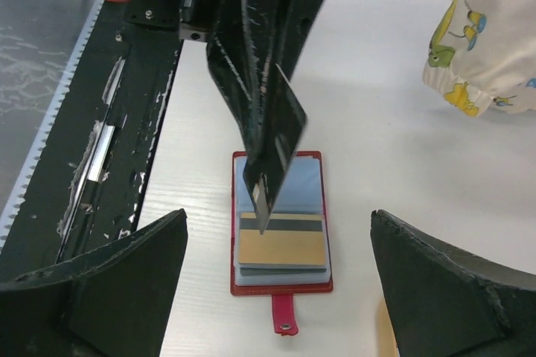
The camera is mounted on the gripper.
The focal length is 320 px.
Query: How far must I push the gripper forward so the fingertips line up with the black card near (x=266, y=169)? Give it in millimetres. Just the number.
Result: 42
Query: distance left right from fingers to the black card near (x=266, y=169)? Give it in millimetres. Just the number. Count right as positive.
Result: -7
